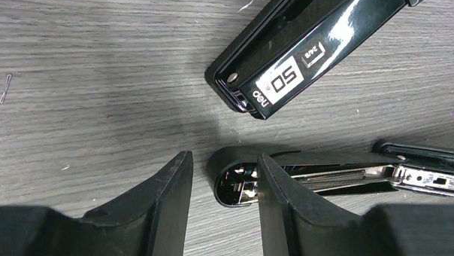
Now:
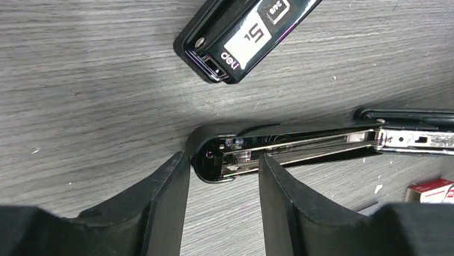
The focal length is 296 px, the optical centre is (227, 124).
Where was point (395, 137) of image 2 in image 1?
[414, 175]
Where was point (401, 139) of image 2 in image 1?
[419, 178]
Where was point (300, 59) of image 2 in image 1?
[325, 92]
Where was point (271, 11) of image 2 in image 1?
[306, 55]
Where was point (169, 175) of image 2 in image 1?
on the gripper
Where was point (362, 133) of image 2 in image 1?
[380, 167]
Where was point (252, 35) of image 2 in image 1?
[285, 76]
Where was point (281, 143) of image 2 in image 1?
[299, 174]
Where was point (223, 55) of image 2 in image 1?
[255, 93]
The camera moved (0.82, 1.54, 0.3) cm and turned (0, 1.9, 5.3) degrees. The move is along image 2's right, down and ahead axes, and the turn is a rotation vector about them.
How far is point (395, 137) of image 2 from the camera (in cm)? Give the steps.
Same point in image 1: (414, 175)
Lens distortion: small
With the camera's turn undone = (414, 175) rotated by (0, -1.9, -5.3) degrees = (404, 157)
Parallax in y = 157 - 137 = 20 px
Pixels from centre = 157 - 124 = 33 px
Depth = (focal length * move down - pixels from centre * move ahead) / parallax = (296 * 1.54 - 33 * 0.3) / 20 = (455.84 - 9.9) / 20 = 445.94 / 20 = 22.3 cm
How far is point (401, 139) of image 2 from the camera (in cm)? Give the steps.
Same point in image 1: (419, 178)
Lens distortion: small
With the camera's turn undone = (419, 178) rotated by (0, -1.9, -5.3) degrees = (409, 160)
Parallax in y = 160 - 139 = 21 px
Pixels from centre = 160 - 124 = 36 px
Depth = (focal length * move down - pixels from centre * move ahead) / parallax = (296 * 1.54 - 36 * 0.3) / 21 = (455.84 - 10.8) / 21 = 445.04 / 21 = 21.2 cm
